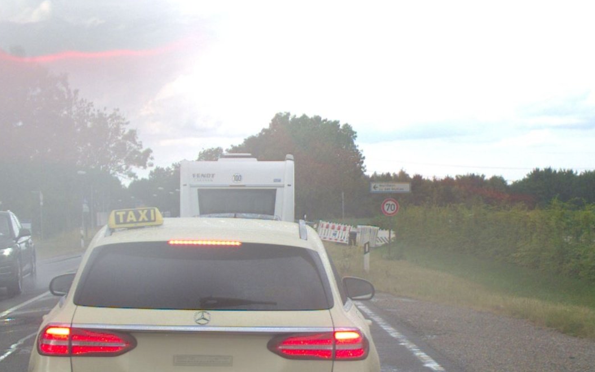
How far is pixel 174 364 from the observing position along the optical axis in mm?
9181

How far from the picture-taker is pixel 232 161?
38261 millimetres

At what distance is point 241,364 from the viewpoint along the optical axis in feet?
30.2

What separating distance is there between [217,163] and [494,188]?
30.3 metres

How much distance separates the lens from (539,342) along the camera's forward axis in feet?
79.4

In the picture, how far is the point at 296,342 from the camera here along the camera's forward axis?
30.1 feet

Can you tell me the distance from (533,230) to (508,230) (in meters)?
5.55

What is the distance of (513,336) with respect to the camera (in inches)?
1000

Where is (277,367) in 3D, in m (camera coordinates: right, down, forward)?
(-0.10, 0.86, 9.18)

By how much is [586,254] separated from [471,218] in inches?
930

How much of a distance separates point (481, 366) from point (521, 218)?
36469 millimetres

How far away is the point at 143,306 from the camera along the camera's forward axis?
362 inches

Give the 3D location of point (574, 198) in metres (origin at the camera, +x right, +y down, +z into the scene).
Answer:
(6.77, 0.31, 47.52)

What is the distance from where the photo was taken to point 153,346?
9.17 m

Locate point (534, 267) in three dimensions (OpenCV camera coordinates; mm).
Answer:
(6351, 2164, 51861)

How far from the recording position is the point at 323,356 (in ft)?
30.1
